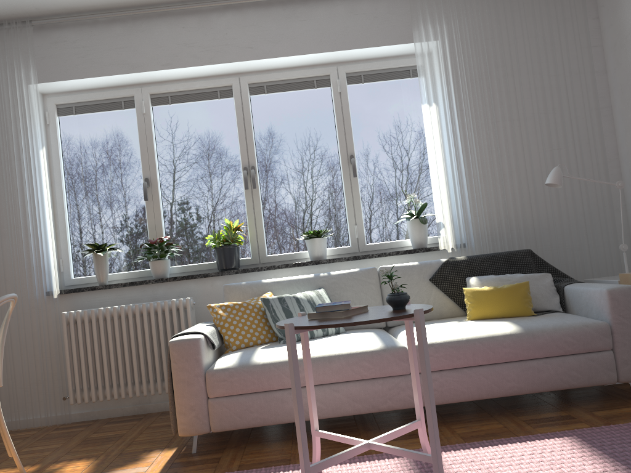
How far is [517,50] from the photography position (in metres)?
3.97

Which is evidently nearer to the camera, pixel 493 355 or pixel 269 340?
pixel 493 355

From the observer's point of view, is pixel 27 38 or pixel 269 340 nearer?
pixel 269 340

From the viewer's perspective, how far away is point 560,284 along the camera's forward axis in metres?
3.37

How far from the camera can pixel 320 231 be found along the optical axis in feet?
13.0

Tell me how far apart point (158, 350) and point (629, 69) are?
12.4 ft

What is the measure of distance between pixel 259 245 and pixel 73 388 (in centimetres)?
162

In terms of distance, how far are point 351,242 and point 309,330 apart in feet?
7.30

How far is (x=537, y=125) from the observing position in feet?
12.9

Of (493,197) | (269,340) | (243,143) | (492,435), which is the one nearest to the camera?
(492,435)

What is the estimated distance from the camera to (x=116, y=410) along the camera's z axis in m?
3.85

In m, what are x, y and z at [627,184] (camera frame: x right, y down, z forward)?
(2.25, -0.44, 3.94)

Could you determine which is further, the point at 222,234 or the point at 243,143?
the point at 243,143

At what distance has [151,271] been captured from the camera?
3.96 meters

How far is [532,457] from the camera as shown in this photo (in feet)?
7.23

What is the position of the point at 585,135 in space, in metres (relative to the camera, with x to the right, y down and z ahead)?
(1.94, -0.79, 3.93)

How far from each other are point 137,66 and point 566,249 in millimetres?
3370

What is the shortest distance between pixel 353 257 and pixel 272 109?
134 centimetres

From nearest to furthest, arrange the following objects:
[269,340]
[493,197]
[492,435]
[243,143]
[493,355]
1. [492,435]
2. [493,355]
3. [269,340]
4. [493,197]
5. [243,143]

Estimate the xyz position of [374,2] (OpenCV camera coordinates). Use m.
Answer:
(0.43, -1.80, 4.04)

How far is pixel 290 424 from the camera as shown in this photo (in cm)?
314

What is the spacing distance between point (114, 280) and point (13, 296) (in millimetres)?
1580

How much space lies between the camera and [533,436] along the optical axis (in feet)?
8.06
